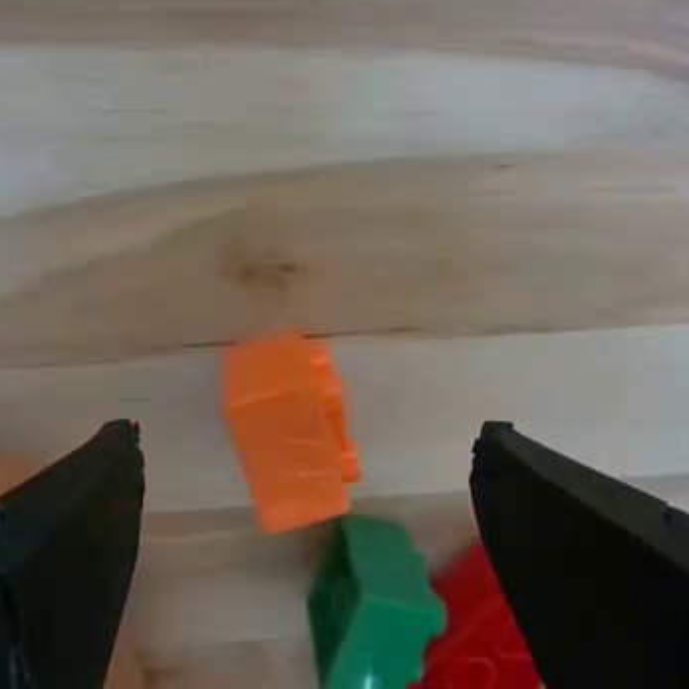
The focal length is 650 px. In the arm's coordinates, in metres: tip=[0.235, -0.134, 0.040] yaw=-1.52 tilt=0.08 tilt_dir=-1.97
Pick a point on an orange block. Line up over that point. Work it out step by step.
Orange block: at (290, 431)
Going straight down, the gripper lands at: (298, 404)
Error right in the picture ≈ -0.002 m
Error up in the picture ≈ -0.005 m
Picture right, in the arm's axes = (cos(yaw), sin(yaw)) = (cos(-1.52), sin(-1.52)) = (0.051, -0.999)
Picture up, in the arm's axes = (-sin(yaw), cos(yaw)) = (0.999, 0.051)
Move = error right × picture right + error up × picture up = -0.002 × (0.051, -0.999) + (-0.005) × (0.999, 0.051) = (-0.005, 0.002) m
New position = tip + move = (0.235, -0.134) + (-0.005, 0.002) = (0.230, -0.132) m
Length of the move = √((-0.005)² + 0.002²) = 0.005 m
Lined up before the move (within 0.02 m)? 0.005 < 0.02, so yes
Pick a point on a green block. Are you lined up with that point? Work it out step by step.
Green block: at (376, 604)
Going straight down, the gripper lands at: (298, 404)
Error right in the picture ≈ 0.018 m
Error up in the picture ≈ -0.051 m
Picture right, in the arm's axes = (cos(yaw), sin(yaw)) = (cos(-1.52), sin(-1.52)) = (0.051, -0.999)
Picture up, in the arm's axes = (-sin(yaw), cos(yaw)) = (0.999, 0.051)
Move = error right × picture right + error up × picture up = 0.018 × (0.051, -0.999) + (-0.051) × (0.999, 0.051) = (-0.050, -0.021) m
New position = tip + move = (0.235, -0.134) + (-0.050, -0.021) = (0.185, -0.155) m
Length of the move = √((-0.050)² + (-0.021)²) = 0.054 m
Lined up (within 0.02 m)? 0.054 ≥ 0.02, so no
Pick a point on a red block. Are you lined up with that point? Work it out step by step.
Red block: at (479, 624)
Going straight down, the gripper lands at: (298, 404)
Error right in the picture ≈ 0.048 m
Error up in the picture ≈ -0.067 m
Picture right, in the arm's axes = (cos(yaw), sin(yaw)) = (cos(-1.52), sin(-1.52)) = (0.051, -0.999)
Picture up, in the arm's axes = (-sin(yaw), cos(yaw)) = (0.999, 0.051)
Move = error right × picture right + error up × picture up = 0.048 × (0.051, -0.999) + (-0.067) × (0.999, 0.051) = (-0.064, -0.051) m
New position = tip + move = (0.235, -0.134) + (-0.064, -0.051) = (0.171, -0.185) m
Length of the move = √((-0.064)² + (-0.051)²) = 0.082 m
Lined up (within 0.02 m)? 0.082 ≥ 0.02, so no
